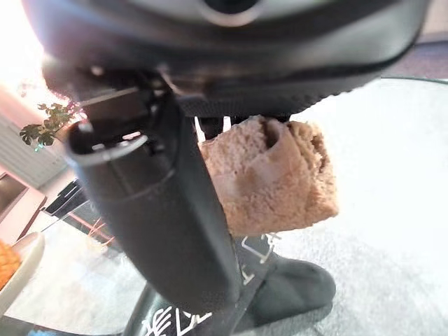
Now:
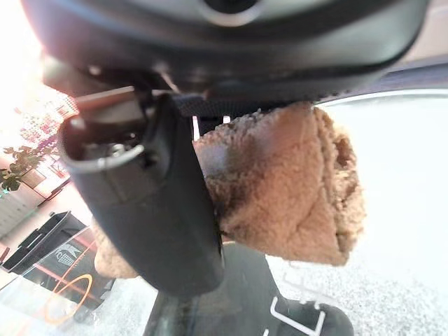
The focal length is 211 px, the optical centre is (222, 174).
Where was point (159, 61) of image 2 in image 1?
on the gripper
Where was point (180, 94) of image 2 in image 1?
on the gripper
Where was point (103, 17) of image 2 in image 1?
on the gripper
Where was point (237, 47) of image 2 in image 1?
on the gripper
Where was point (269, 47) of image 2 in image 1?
on the gripper
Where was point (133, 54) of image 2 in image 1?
on the gripper
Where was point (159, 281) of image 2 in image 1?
on the gripper
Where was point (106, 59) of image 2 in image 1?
on the gripper
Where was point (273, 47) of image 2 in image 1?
on the gripper
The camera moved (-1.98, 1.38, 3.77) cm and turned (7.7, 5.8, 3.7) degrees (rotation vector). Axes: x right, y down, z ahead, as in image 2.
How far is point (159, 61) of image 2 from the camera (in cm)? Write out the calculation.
Same point in image 1: it moves with the camera, so can't triangulate
Estimated depth ≈ 5.0 cm
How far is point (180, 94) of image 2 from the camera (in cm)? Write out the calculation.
Same point in image 1: it moves with the camera, so can't triangulate
Estimated depth ≈ 6.1 cm
